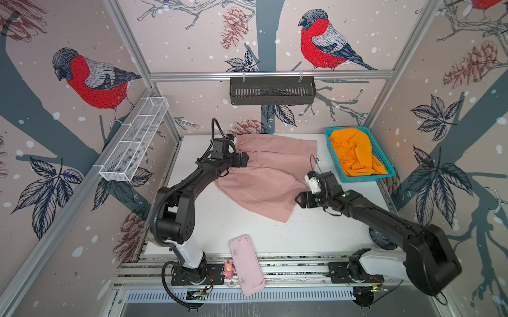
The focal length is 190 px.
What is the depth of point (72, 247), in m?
0.593
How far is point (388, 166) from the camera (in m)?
0.960
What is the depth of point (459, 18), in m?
0.632
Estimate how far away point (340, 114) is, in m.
1.149
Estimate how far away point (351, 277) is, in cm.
72.3
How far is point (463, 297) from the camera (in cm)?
65.2
